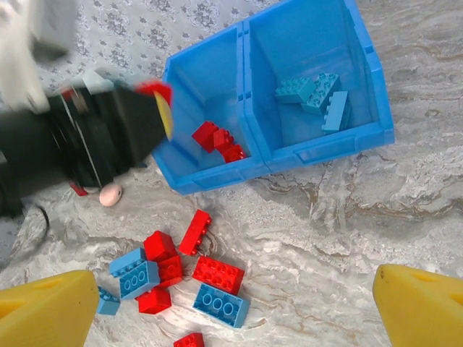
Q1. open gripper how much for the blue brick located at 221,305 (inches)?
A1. 1.2 in

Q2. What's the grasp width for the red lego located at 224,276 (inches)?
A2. 1.2 in

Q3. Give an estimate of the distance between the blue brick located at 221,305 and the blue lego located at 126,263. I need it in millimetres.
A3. 176 mm

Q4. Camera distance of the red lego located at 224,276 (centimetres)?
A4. 35.7 cm

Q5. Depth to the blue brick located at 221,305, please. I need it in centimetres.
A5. 33.7 cm

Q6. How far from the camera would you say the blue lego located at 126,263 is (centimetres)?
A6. 42.9 cm

